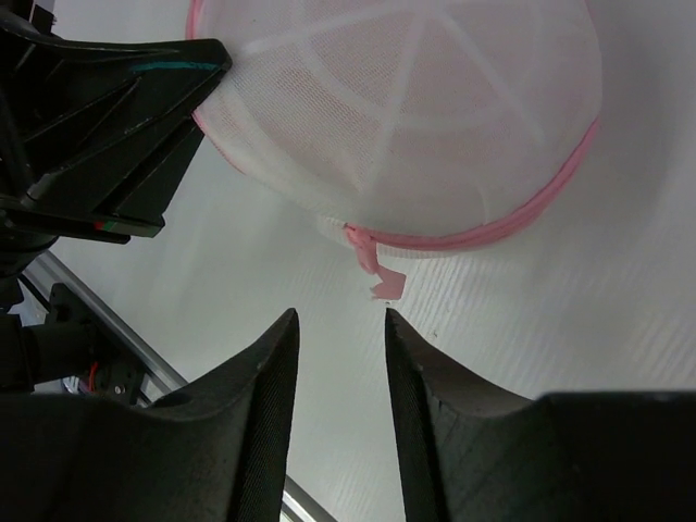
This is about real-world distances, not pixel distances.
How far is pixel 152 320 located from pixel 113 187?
310mm

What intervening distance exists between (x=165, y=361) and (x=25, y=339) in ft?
0.466

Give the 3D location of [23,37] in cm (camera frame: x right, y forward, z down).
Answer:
(-12.4, 16.2, -8.6)

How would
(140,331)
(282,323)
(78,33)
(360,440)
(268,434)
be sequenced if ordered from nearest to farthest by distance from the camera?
(268,434), (282,323), (360,440), (140,331), (78,33)

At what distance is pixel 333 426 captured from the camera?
316 millimetres

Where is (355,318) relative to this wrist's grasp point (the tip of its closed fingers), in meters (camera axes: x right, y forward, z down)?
(0.008, 0.155, 0.019)

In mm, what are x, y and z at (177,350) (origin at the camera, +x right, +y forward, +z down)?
(-164, 414, 87)

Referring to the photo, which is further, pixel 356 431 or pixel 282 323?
pixel 356 431

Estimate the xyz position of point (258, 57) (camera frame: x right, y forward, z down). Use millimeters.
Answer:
(-29, 140, -68)

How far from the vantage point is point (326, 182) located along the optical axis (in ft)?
0.469

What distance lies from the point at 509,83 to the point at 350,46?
0.180 feet

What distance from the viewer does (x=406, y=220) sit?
0.153 m

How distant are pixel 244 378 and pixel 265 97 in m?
0.094

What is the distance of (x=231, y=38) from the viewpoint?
5.64 inches

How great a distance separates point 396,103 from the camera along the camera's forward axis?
13.7 centimetres

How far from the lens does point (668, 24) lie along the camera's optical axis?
8.10 inches

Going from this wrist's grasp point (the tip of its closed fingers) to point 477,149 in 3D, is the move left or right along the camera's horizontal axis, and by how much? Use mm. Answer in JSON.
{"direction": "right", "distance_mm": 47}

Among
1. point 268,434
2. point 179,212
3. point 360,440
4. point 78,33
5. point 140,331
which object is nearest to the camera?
point 268,434

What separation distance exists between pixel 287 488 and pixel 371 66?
0.324m

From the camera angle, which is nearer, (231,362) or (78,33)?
(231,362)

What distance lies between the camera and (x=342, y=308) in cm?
31.0

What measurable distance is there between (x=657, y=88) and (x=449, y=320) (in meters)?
0.162

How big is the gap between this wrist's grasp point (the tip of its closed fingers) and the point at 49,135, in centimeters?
12.4

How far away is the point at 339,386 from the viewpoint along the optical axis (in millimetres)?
312

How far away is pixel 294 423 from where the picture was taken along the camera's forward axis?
0.336 metres

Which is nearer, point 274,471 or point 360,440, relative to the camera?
point 274,471

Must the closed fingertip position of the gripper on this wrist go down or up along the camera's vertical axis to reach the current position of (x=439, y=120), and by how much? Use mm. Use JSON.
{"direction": "up", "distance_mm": 67}
